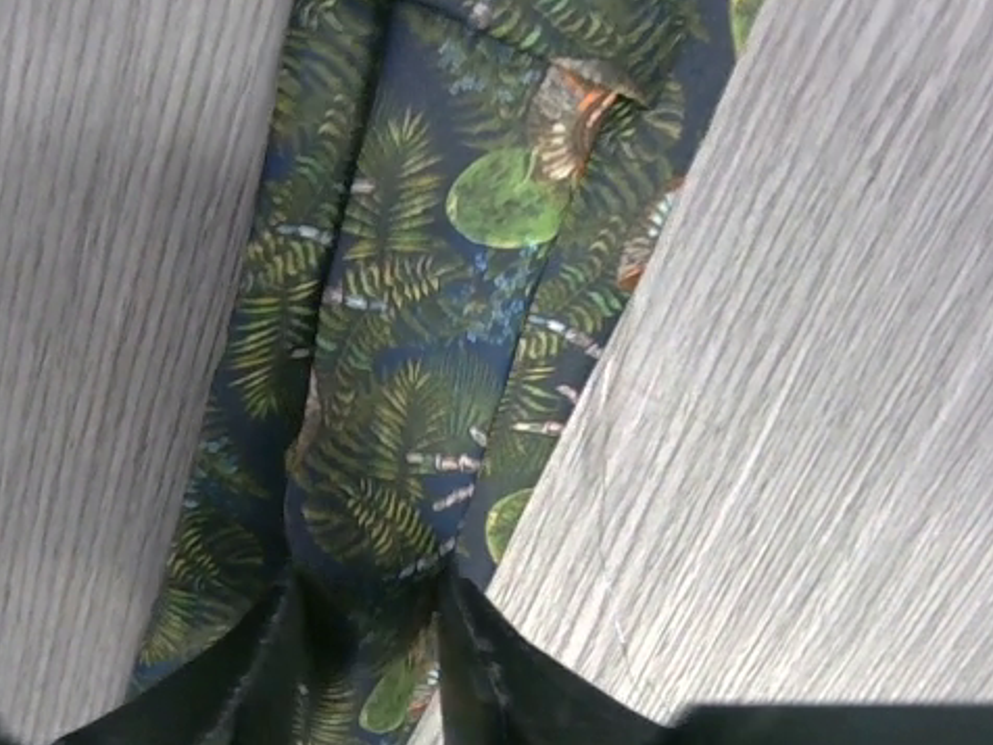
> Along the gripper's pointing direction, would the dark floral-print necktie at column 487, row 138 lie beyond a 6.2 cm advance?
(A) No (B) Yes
A
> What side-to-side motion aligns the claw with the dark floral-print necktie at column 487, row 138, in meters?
0.017 m to the right
